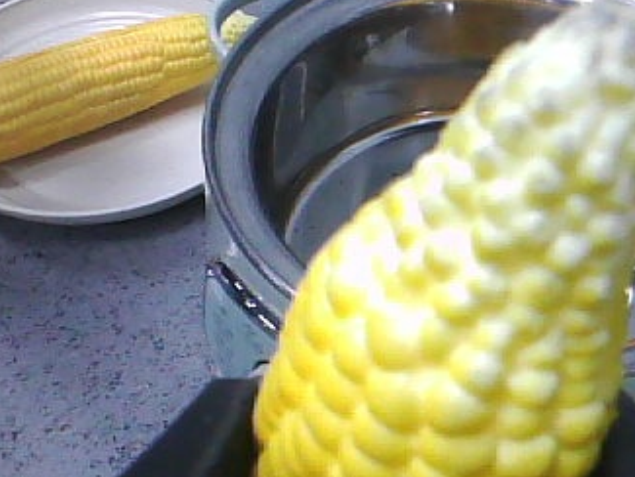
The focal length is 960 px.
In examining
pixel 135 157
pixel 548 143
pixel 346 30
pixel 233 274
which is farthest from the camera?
pixel 135 157

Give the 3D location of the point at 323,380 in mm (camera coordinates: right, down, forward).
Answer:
(1, 15, 101)

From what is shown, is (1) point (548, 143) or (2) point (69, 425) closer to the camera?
(1) point (548, 143)

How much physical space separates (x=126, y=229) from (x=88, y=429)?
116mm

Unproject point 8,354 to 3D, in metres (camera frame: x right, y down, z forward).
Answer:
(-0.143, 0.054, 0.475)

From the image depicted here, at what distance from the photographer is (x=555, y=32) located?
0.089 m

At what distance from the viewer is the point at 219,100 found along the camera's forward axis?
0.385 meters

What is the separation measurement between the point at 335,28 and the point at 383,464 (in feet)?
1.164

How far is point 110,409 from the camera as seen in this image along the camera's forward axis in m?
0.454

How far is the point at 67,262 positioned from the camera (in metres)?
0.509

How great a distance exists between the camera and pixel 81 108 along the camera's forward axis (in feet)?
1.737

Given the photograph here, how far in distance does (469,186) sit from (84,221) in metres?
0.428

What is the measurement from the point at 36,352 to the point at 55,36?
22.4 cm

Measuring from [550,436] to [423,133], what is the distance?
40.6cm

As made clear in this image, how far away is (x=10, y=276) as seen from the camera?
0.505m

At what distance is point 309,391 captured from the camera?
0.103 meters

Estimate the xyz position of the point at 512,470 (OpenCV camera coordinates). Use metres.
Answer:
(0.019, 0.023, 0.096)

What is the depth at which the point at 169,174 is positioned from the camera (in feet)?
1.760

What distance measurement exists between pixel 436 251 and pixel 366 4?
1.185 feet

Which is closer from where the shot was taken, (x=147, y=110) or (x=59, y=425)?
(x=59, y=425)

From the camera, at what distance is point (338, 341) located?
0.100m

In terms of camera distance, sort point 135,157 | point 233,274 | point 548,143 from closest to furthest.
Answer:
point 548,143 < point 233,274 < point 135,157

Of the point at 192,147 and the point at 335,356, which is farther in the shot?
the point at 192,147
